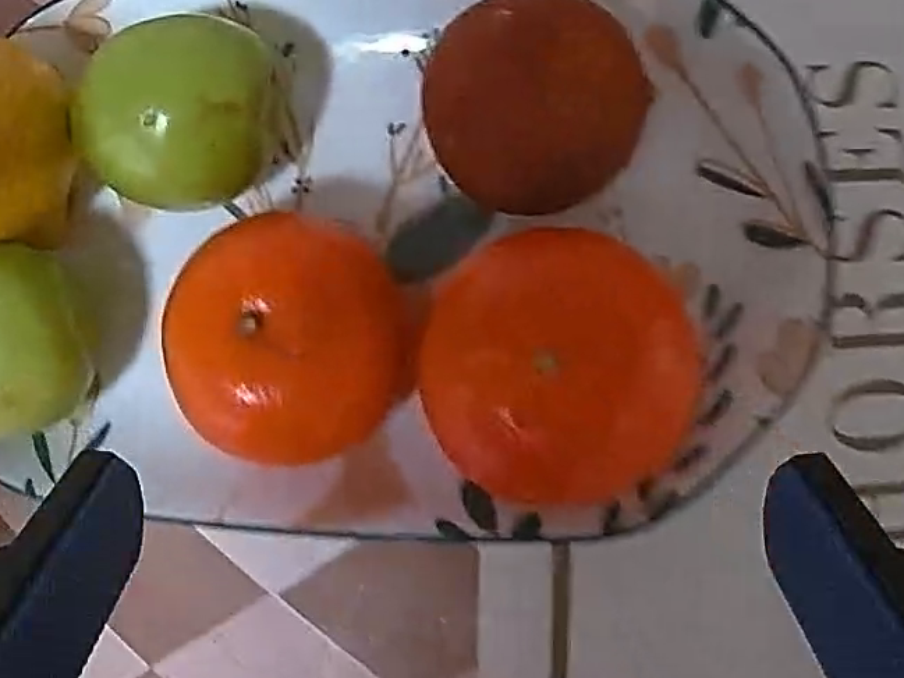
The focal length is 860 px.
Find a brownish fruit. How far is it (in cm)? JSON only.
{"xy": [536, 89], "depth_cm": 18.8}
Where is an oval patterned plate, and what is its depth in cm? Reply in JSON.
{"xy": [722, 195], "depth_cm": 22.2}
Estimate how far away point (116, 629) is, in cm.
23.8
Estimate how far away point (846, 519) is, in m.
0.092
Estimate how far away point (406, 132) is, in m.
0.246
